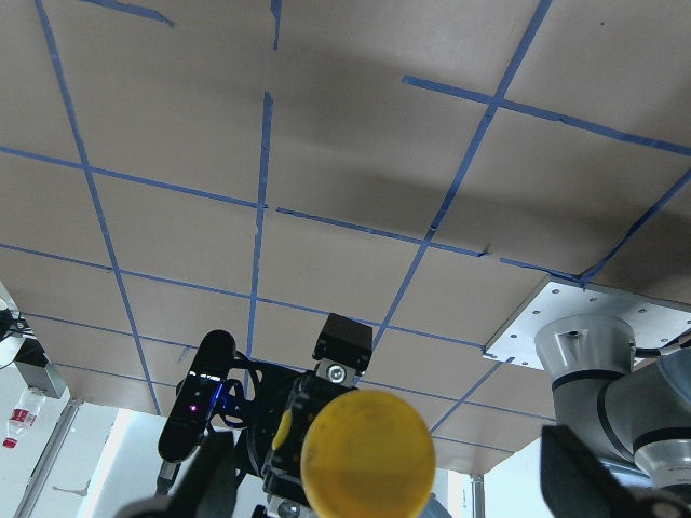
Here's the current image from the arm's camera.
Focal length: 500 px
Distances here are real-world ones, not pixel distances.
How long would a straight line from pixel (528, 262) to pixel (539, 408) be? 52.3 centimeters
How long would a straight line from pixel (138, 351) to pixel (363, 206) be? 71.3 centimeters
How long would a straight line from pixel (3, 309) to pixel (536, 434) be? 127.6 centimeters
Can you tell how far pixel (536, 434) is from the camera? 121.6 centimeters
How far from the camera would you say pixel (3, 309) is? 113.0 centimeters
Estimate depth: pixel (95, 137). 64.0 centimeters
